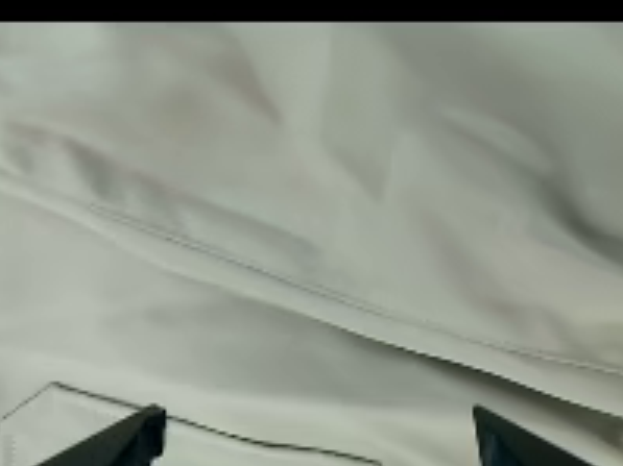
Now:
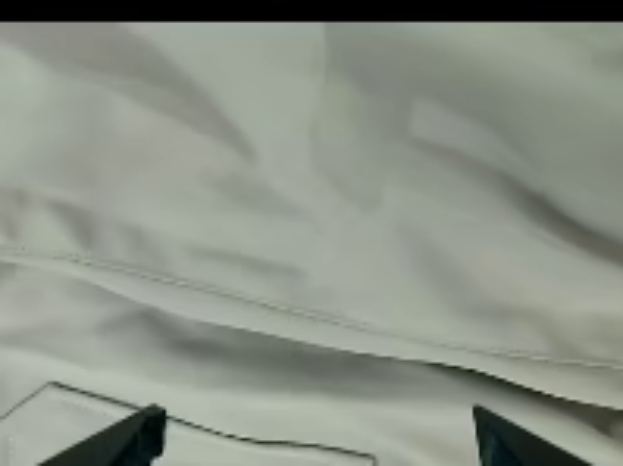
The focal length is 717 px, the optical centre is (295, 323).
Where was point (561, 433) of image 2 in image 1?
[570, 442]
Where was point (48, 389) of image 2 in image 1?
[50, 389]
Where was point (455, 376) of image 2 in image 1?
[462, 378]
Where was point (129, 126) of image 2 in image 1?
[139, 123]
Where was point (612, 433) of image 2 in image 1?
[618, 444]
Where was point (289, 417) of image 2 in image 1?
[294, 421]
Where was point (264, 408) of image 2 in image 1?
[269, 411]
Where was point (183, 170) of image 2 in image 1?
[192, 169]
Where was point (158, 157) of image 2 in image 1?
[167, 156]
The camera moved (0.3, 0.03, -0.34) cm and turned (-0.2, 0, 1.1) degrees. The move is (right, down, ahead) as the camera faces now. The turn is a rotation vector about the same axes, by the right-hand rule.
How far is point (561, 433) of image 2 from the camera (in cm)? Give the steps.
Match in image 1: (570, 442)
Lens distortion: small
Corrected for the turn = (570, 442) rotated by (0.2, 0, -1.1) degrees = (572, 434)
Parallax in x = 572 - 561 = 11 px
Pixels from centre = 572 - 295 = 277 px
Depth = (focal length * move right - pixels from centre * move ahead) / parallax = (717 * 0.3 - 277 * (-0.34)) / 11 = (215.1 - (-94.18)) / 11 = 309.28 / 11 = 28.1 cm
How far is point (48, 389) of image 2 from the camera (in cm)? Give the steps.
Match in image 1: (50, 389)
Lens distortion: small
Corrected for the turn = (50, 389) rotated by (0.2, 0, -1.1) degrees = (51, 391)
Parallax in x = 51 - 48 = 3 px, too small to triangulate
Estimated depth ≈ 34.9 cm
